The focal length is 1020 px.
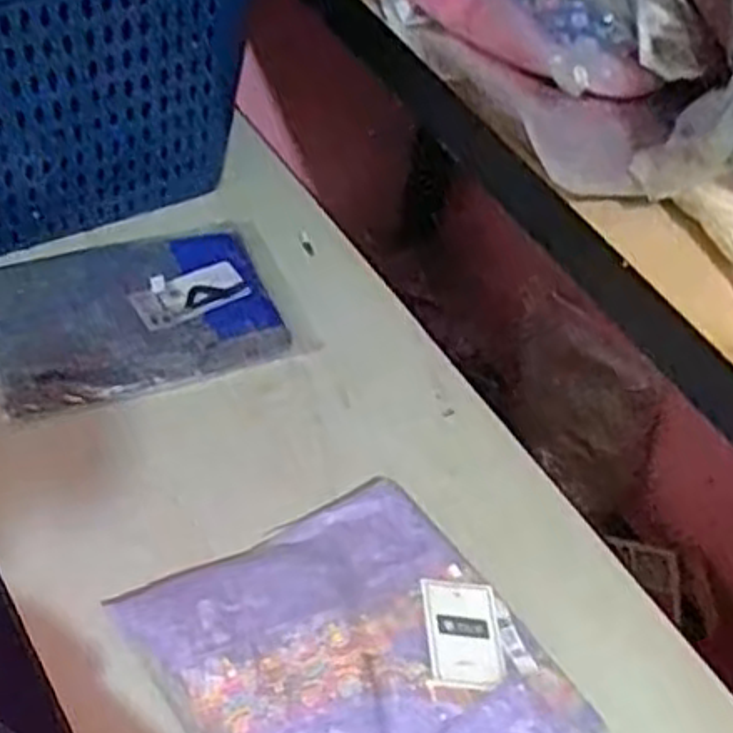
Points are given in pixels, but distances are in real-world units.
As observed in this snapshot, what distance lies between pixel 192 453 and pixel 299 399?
0.345ft

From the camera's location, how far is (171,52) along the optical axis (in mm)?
928

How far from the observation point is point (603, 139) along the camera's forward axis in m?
0.868

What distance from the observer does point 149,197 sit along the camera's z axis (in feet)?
3.387

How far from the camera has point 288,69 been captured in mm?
1170

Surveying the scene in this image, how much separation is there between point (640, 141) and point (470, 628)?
40.8 cm

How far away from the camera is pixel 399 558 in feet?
2.523

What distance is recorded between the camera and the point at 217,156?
105.6 cm

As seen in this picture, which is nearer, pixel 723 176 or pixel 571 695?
pixel 571 695

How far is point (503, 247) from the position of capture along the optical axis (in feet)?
4.700

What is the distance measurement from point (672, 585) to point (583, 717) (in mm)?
731

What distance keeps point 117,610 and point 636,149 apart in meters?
0.539

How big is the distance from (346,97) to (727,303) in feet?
1.901

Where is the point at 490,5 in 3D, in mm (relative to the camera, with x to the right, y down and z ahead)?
(97, -282, 876)

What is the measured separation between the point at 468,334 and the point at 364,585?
2.616 ft

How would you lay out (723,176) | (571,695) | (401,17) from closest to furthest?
1. (571,695)
2. (723,176)
3. (401,17)

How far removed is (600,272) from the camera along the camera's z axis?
4.353 feet

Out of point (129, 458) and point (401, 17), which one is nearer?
point (129, 458)

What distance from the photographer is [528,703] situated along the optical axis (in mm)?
698

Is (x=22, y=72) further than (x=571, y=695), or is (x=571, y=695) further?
(x=22, y=72)

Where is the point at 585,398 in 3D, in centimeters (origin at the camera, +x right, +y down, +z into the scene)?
(30.9, 5.0, 147.8)

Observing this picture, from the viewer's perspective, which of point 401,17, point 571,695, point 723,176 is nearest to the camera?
point 571,695

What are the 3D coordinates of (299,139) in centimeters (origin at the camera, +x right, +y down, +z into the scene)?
(-8.3, -27.0, 129.7)
